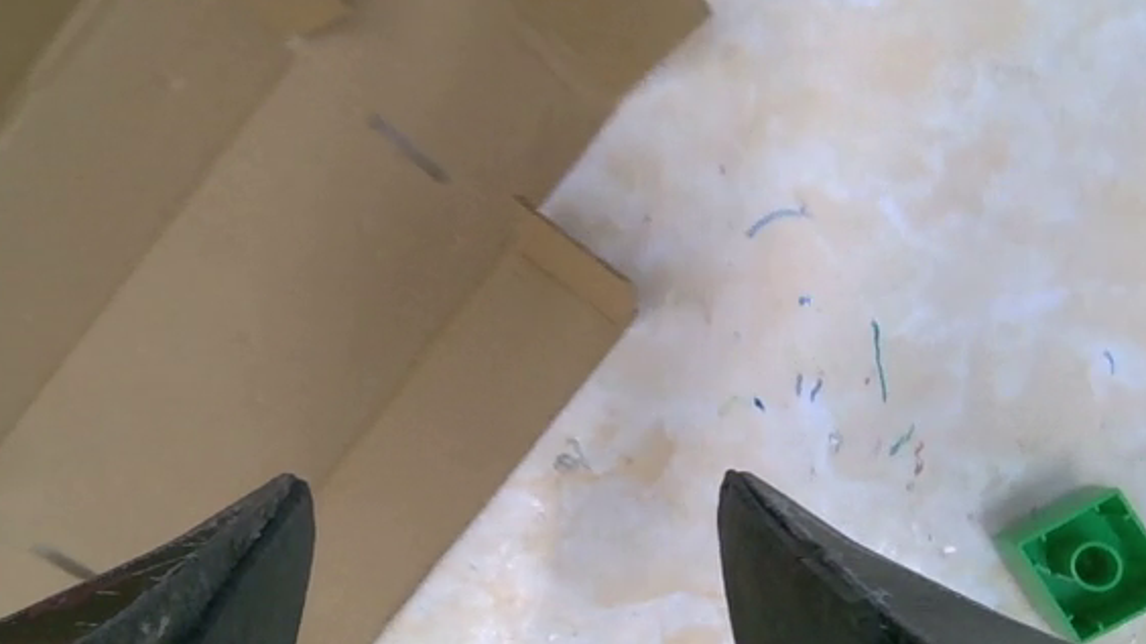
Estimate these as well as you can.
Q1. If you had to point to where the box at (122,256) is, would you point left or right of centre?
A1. left

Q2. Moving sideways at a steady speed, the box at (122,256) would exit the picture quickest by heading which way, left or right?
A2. left

